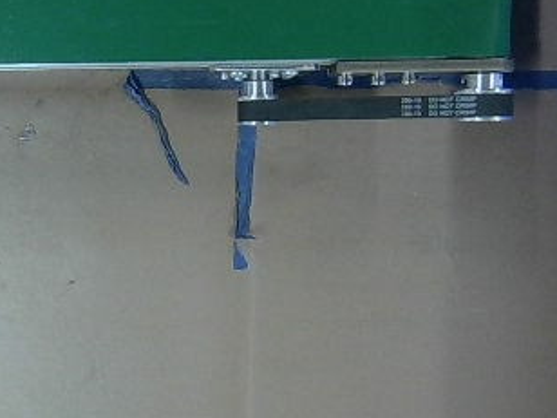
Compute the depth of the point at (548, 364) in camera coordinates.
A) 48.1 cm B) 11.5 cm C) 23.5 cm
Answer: A
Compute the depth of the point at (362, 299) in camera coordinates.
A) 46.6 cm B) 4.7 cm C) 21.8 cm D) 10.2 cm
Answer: A
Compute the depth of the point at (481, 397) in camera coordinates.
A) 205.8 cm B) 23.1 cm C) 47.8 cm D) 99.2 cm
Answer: C
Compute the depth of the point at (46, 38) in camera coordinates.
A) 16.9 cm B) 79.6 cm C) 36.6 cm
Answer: C
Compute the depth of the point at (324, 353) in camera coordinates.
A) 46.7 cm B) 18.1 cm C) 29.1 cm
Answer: A
